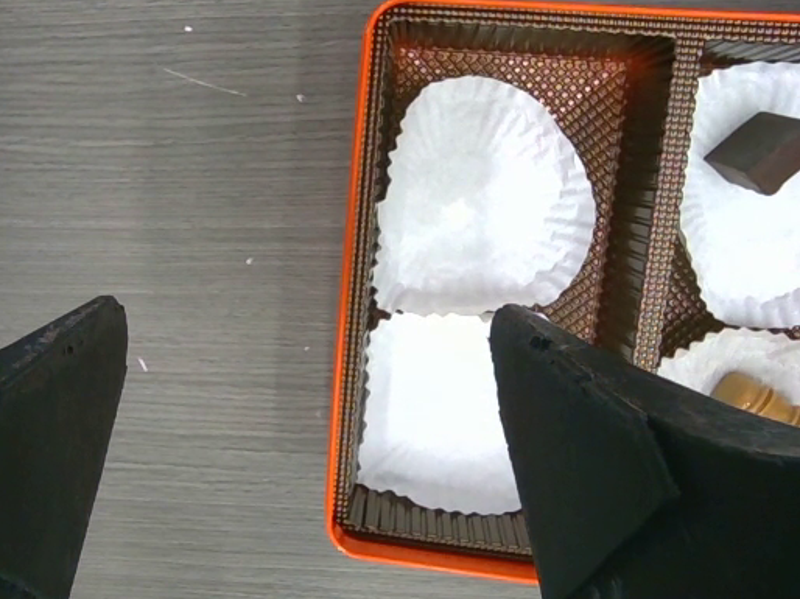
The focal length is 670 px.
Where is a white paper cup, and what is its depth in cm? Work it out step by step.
Position in the image: (489, 207)
Endpoints: (479, 311), (495, 80)
Size in the image = √((495 − 479)² + (311 − 80)²) = 232 px
True size ≈ 9.1 cm
Distance from the camera = focal length × true size / size in the image = 670 × 9.1 / 232 = 26.3 cm
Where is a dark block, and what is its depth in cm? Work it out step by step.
Position in the image: (764, 153)
Endpoints: (744, 125), (789, 178)
Size in the image = √((789 − 744)² + (178 − 125)²) = 70 px
True size ≈ 2.6 cm
Distance from the camera = focal length × true size / size in the image = 670 × 2.6 / 70 = 24.9 cm
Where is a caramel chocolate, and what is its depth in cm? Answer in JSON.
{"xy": [741, 383], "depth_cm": 26.0}
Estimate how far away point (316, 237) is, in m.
0.29
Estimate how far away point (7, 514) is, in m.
0.09
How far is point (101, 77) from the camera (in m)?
0.29
